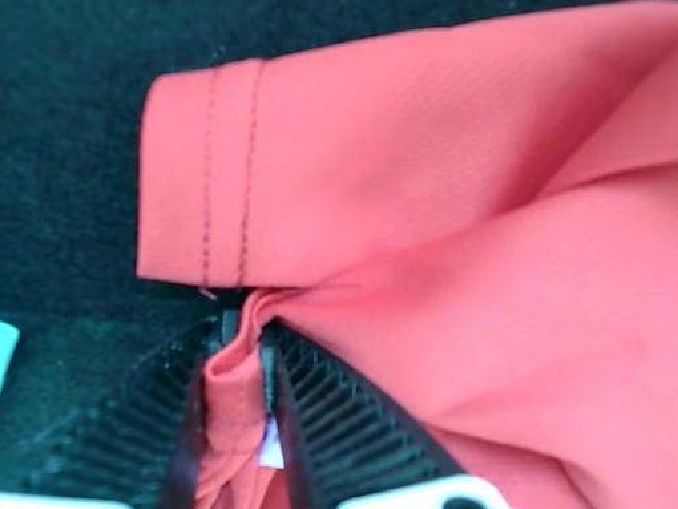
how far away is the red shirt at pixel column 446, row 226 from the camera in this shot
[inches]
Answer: approx. 5.4 in
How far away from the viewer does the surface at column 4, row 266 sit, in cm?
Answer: approx. 17.1 cm
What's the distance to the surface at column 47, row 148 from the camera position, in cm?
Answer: approx. 16.6 cm
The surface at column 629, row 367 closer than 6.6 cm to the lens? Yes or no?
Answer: no
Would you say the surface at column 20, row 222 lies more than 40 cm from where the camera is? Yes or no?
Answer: no
